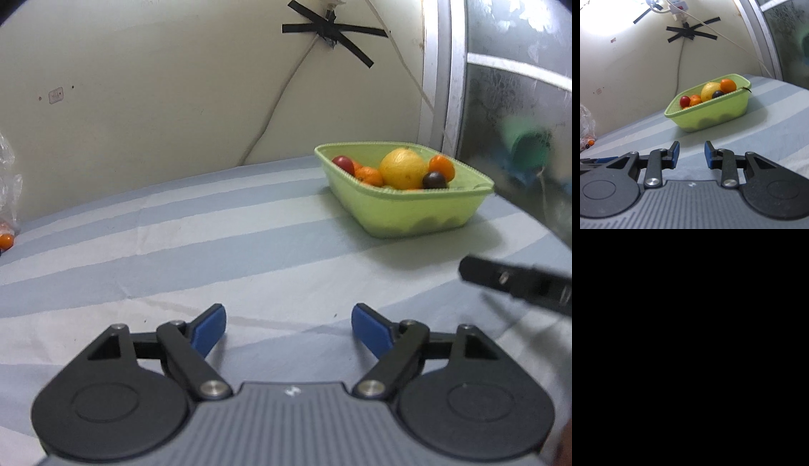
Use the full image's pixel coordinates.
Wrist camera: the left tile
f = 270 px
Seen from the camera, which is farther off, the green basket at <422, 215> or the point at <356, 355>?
green basket at <422, 215>
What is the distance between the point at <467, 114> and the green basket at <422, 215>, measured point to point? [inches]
17.9
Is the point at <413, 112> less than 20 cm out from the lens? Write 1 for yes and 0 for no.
0
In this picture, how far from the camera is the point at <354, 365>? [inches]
5.5
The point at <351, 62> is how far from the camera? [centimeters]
42.8
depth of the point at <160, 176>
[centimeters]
44.8
